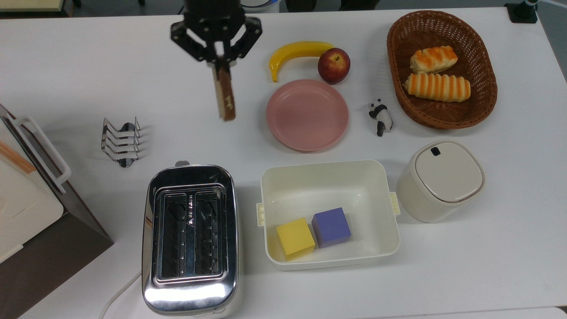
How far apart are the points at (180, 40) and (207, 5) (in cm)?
8.3
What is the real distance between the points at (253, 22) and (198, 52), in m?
0.091
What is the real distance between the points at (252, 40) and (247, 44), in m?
0.010
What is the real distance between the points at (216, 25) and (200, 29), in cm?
2.3
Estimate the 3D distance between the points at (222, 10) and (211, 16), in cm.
1.5
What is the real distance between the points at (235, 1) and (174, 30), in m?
0.101
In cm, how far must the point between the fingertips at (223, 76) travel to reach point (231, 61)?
3.7
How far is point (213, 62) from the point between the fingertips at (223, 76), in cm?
4.3
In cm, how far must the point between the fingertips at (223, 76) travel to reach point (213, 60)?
4.7
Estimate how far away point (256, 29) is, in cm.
55.5
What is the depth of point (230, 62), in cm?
60.2
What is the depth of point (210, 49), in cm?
56.8
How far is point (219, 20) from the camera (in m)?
0.538
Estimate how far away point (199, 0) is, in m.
0.487
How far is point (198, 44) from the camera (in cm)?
58.6
